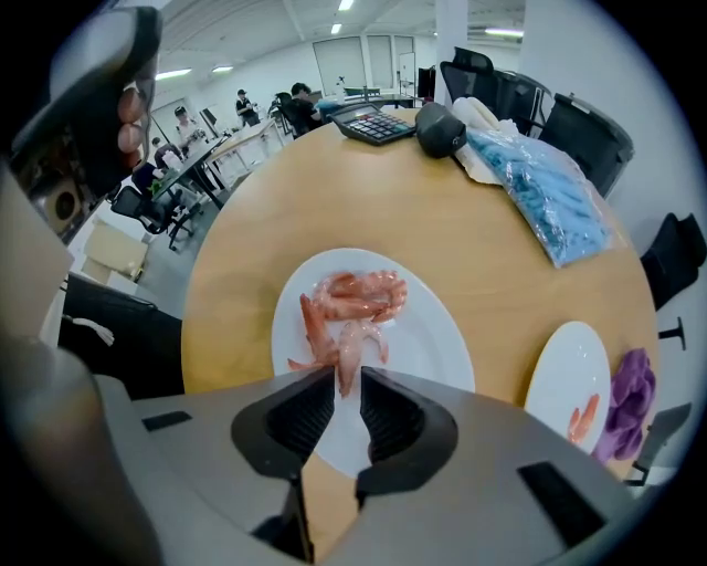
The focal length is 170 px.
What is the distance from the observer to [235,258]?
6.96 inches

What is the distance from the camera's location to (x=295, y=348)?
115mm

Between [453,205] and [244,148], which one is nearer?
[453,205]

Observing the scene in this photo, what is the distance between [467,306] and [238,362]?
0.20 meters

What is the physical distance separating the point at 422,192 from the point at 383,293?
0.14m

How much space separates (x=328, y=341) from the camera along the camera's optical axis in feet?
0.37

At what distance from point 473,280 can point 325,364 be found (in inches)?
5.44

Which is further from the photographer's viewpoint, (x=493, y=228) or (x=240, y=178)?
(x=240, y=178)

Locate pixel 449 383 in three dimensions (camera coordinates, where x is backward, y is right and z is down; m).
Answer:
(-0.090, 0.065, 0.063)

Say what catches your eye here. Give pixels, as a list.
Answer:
- lone shrimp (582, 419)

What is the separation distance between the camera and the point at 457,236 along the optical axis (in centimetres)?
14.3

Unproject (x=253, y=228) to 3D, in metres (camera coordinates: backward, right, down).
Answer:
(-0.194, -0.125, -0.074)

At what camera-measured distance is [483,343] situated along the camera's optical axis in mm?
103

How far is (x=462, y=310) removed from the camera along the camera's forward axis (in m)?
0.12

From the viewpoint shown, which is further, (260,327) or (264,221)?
(264,221)

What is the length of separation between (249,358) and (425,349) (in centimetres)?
14.1

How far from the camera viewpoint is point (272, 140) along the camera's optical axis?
7.207 ft

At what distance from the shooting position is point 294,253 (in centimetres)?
16.3
